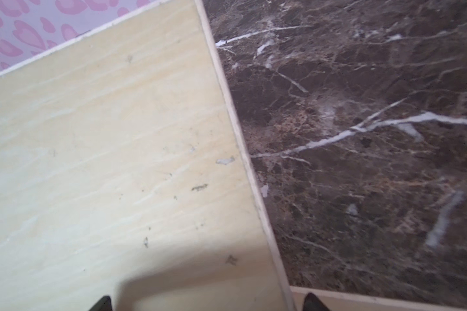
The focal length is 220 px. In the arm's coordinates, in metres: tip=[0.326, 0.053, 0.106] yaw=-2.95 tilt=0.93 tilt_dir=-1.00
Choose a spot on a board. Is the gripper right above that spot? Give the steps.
Board: pixel (75, 184)
Spot straight below the gripper: (213, 286)
Offset right in the picture ~ -0.056 m
Offset up in the picture ~ 0.040 m
Picture right, in the arm's axes = (cos(yaw), sin(yaw)) = (cos(-2.95), sin(-2.95)) = (-0.982, -0.190)
Picture up, in the arm's axes = (-sin(yaw), cos(yaw)) = (0.190, -0.982)
Move = offset right * picture right + offset up * picture up = -0.056 * (-0.982, -0.190) + 0.040 * (0.190, -0.982) = (0.063, -0.029) m
Goal = tip + move = (0.326, 0.053) + (0.063, -0.029) = (0.389, 0.024) m
Distance to move = sqrt(0.063**2 + (-0.029)**2) = 0.069 m
Lined up (within 0.02 m)? 0.069 >= 0.02, so no
